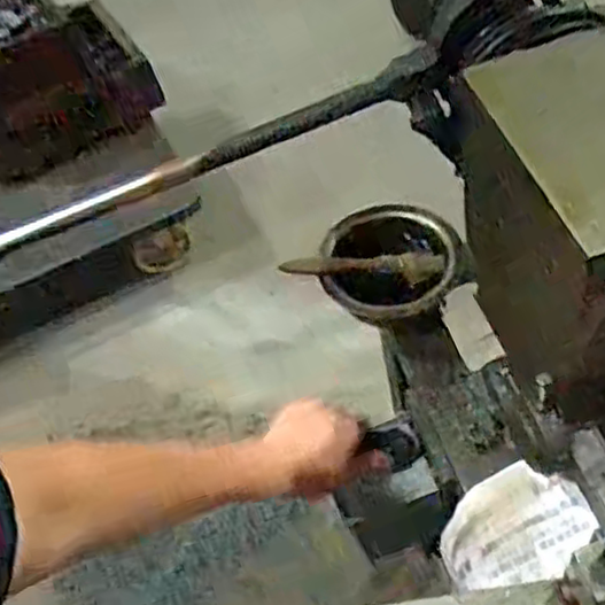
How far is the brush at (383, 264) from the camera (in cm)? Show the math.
Edge pixels: (277, 268), (445, 268)
Physical size across the view: about 15.6 cm
Apparent size = 445 - 277 = 168 px
Focal length: about 790 px
Depth = focal length * physical size / apparent size = 790 * 15.6 / 168 = 73.4 cm
